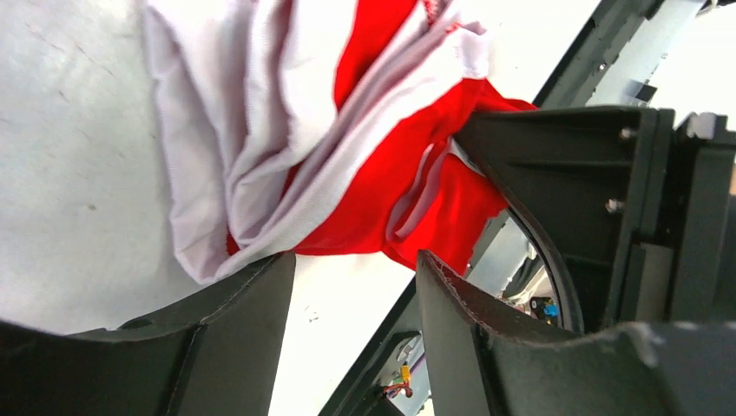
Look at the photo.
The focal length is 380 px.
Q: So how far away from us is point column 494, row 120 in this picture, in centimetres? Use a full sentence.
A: In camera coordinates, point column 494, row 120 has a depth of 17.7 centimetres.
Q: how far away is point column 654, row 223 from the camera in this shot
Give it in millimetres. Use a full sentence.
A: Looking through the camera, point column 654, row 223 is about 133 millimetres away.
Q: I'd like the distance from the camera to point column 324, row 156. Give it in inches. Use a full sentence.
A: Point column 324, row 156 lies at roughly 4.6 inches from the camera.
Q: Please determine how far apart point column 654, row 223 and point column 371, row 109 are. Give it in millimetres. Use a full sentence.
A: As the crow flies, point column 654, row 223 to point column 371, row 109 is 109 millimetres.
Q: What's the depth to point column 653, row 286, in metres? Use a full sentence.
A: From the lens, point column 653, row 286 is about 0.131 metres away.
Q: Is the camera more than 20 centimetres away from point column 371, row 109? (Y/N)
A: N
